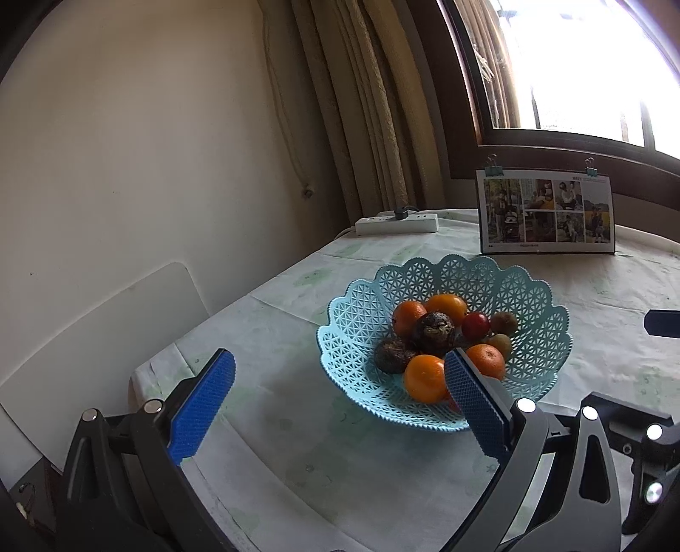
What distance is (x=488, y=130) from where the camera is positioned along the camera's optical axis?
2.360 ft

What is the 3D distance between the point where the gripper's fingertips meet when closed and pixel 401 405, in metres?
0.094

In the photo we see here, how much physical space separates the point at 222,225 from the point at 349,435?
0.650 metres

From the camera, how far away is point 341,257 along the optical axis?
499 mm

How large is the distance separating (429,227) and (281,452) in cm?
49.1

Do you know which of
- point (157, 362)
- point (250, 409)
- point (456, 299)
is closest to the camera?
point (250, 409)

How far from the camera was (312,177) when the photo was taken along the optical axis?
2.816 ft

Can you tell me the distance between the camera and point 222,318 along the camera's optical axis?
383 mm

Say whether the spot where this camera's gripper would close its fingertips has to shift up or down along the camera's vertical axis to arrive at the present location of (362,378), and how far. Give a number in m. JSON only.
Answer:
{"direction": "down", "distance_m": 0.048}

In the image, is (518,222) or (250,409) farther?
(518,222)

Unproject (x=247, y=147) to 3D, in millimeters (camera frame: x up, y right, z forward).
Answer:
(390, -268, 675)

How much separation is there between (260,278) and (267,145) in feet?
1.387

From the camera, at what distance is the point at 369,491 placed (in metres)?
0.131

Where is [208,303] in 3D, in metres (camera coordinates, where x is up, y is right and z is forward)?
(-0.068, -0.360, 0.668)

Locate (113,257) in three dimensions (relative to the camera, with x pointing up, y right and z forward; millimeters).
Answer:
(53, -540, 456)

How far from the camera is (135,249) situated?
50.0 cm

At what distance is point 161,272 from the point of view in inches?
21.76

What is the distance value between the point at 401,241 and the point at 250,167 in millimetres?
503

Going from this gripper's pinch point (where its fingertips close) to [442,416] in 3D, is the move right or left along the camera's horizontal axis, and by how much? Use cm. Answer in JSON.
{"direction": "right", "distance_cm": 7.6}

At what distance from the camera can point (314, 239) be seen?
2.989ft

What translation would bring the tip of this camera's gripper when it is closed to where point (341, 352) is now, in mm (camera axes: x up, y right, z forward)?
(-29, 3, 89)

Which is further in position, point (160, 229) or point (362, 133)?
point (362, 133)

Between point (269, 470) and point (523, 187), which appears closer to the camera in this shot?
point (269, 470)

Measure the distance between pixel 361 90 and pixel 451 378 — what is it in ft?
2.847

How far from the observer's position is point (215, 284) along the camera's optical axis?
67.7 cm

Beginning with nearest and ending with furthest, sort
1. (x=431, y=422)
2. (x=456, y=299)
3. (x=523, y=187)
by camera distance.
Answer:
1. (x=431, y=422)
2. (x=456, y=299)
3. (x=523, y=187)

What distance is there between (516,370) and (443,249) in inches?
11.53
